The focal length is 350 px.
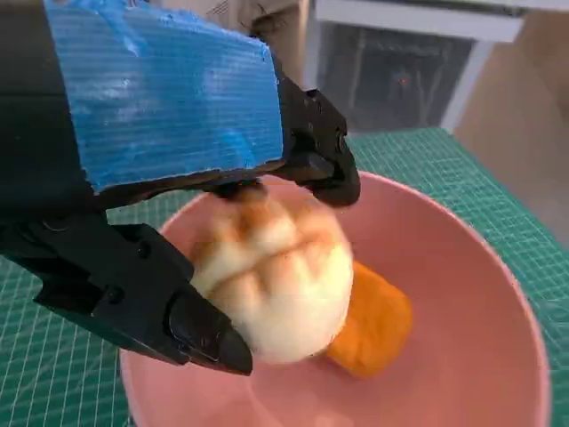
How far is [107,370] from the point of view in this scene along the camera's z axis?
0.758ft

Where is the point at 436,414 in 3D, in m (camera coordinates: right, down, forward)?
(0.085, 0.110, 0.192)

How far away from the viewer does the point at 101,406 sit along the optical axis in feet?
0.709

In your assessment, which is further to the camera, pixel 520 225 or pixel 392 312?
pixel 520 225

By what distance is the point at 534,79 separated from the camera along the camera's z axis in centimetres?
242.6

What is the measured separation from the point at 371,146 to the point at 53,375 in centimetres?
37.5

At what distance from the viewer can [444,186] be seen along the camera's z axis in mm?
378

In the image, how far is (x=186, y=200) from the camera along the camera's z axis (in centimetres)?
34.6

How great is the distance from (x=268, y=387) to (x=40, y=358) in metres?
0.157

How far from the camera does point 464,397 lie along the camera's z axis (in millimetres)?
185

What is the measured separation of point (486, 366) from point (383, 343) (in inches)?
2.16

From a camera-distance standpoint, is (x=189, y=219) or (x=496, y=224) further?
(x=496, y=224)

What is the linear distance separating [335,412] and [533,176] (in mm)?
1992

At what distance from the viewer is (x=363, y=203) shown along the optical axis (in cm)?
24.7

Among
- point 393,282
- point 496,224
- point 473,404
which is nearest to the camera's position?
point 473,404

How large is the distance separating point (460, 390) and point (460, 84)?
41.07 inches

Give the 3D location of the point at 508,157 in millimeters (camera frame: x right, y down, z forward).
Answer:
(1202, -313, 1841)

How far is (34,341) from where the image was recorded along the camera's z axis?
0.793 feet

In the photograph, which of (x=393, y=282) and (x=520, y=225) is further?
(x=520, y=225)

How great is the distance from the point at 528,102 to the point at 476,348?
261.2 cm

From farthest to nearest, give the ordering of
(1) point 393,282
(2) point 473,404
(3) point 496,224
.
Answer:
(3) point 496,224 > (1) point 393,282 > (2) point 473,404

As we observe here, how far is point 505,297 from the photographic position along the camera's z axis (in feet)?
0.612

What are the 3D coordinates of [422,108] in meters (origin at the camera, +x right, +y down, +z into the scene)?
(0.438, -0.338, 1.090)
